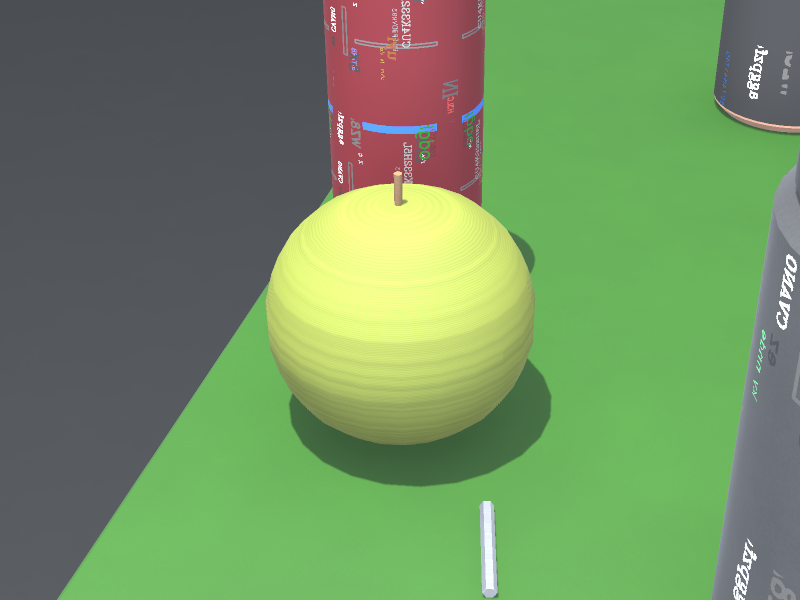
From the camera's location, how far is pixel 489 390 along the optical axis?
39.0cm

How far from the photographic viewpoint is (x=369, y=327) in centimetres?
37.2

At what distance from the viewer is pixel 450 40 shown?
0.415m

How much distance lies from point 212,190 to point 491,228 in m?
1.489

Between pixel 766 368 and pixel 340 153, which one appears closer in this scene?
pixel 766 368

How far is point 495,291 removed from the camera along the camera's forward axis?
15.04 inches

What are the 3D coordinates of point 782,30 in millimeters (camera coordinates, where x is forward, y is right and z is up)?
(574, 167, 117)

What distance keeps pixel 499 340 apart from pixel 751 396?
0.318 ft

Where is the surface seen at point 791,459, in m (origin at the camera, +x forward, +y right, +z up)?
(0.287, 0.085, -0.035)

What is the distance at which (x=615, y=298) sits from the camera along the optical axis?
1.602ft

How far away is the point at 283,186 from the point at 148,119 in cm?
32.1

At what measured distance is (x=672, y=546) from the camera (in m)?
0.379

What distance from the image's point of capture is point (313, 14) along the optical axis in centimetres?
241.4

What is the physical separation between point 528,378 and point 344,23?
0.133 metres

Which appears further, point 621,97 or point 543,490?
point 621,97

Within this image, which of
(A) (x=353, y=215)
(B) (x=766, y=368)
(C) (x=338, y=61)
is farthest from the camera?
(C) (x=338, y=61)

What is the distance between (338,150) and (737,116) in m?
0.242

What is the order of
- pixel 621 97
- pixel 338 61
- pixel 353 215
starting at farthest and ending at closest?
1. pixel 621 97
2. pixel 338 61
3. pixel 353 215

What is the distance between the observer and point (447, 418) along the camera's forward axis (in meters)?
0.388

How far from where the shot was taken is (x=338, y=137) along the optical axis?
44.3 centimetres

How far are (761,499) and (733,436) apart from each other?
0.395 feet

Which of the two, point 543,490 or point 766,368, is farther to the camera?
point 543,490

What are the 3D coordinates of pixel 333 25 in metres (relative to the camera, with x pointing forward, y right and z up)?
(0.421, -0.021, 0.088)
